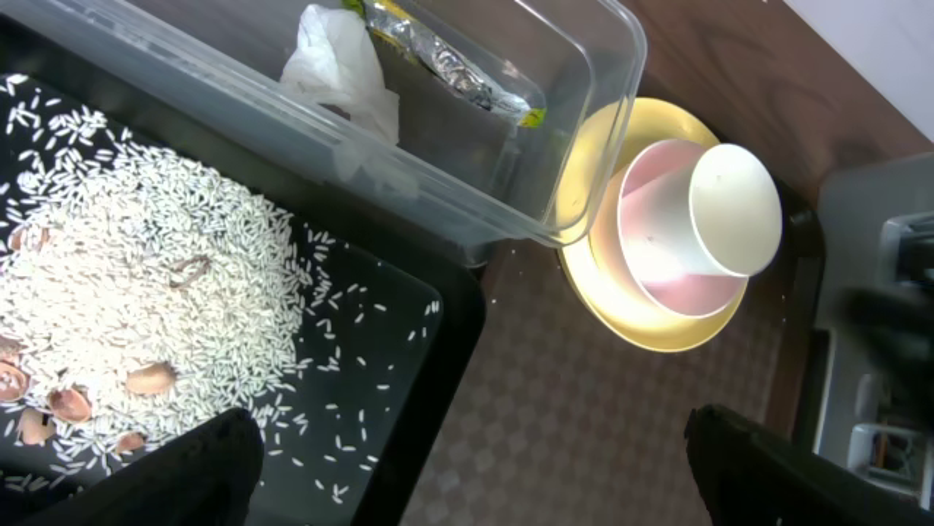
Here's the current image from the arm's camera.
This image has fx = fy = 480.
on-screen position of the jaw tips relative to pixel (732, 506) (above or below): above
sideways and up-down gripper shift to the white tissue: 2.9 inches left / 2.1 inches up
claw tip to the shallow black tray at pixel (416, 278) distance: 7.7 inches
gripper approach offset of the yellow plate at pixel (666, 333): 8.5 inches
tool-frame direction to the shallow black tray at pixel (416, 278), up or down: down
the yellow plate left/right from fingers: 5.6 inches right
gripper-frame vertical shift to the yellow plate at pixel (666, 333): 4.9 inches down
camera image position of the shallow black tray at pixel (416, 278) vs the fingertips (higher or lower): higher
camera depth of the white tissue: 10.0 inches
